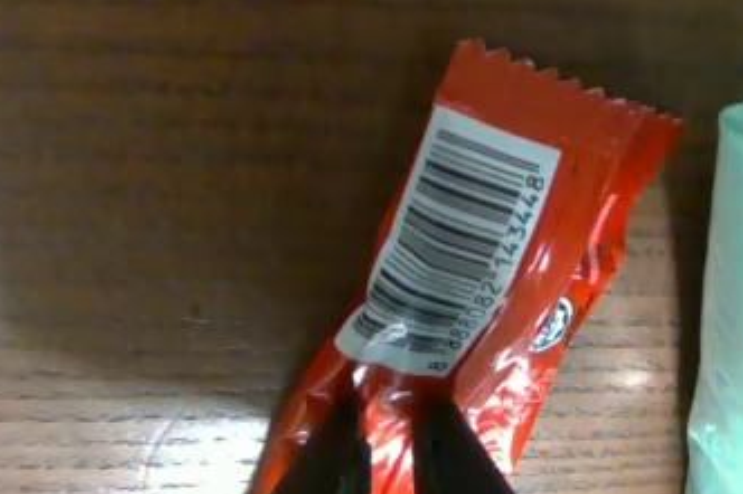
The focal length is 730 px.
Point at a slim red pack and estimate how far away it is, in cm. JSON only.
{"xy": [540, 150], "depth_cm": 7.8}
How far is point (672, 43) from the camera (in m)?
0.09
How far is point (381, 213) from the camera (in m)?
0.09
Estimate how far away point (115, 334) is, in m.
0.09
